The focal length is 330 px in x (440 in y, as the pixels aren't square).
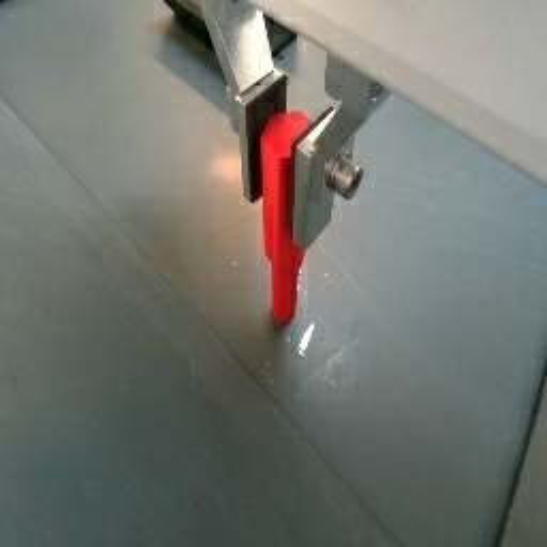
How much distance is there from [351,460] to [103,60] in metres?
0.334

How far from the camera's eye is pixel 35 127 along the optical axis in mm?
276

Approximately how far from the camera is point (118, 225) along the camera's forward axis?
234 millimetres

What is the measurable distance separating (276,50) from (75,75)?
0.617 ft

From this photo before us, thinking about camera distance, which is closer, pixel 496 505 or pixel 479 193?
pixel 496 505

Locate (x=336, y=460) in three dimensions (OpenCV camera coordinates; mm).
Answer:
(36, 74, 174)

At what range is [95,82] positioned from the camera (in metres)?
0.302

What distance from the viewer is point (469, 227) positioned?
23.8 centimetres

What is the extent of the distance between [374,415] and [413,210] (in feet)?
0.399

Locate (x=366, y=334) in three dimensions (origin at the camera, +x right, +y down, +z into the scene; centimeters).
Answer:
(6.0, 2.8, 20.3)

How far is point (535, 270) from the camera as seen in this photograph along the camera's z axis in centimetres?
22.4

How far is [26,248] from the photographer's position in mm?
195

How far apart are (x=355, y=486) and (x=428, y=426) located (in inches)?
1.91

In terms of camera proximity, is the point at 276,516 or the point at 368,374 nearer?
the point at 276,516

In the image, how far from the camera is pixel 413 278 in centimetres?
22.0

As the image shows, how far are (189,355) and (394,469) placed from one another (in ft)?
0.380

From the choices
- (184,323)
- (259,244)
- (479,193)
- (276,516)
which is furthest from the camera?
(479,193)

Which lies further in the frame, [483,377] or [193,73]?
[193,73]

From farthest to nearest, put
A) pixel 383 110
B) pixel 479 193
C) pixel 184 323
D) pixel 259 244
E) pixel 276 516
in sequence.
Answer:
pixel 383 110
pixel 479 193
pixel 259 244
pixel 184 323
pixel 276 516

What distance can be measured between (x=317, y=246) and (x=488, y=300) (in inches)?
4.45

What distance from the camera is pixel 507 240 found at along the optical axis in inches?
9.21

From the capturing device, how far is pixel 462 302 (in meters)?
0.213

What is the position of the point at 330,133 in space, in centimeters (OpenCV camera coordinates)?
(2.1, -3.6, 11.3)
